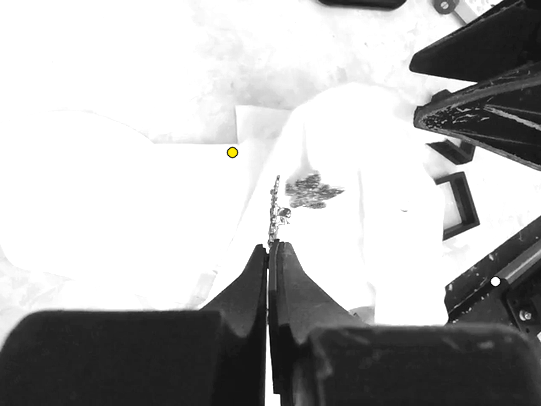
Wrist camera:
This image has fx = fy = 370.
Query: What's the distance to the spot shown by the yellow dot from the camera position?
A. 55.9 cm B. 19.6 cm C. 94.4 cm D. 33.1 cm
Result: D
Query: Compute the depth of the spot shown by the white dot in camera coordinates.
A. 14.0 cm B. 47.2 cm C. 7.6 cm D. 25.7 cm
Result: B
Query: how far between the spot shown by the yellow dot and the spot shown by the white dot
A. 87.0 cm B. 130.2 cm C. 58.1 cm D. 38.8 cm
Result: D
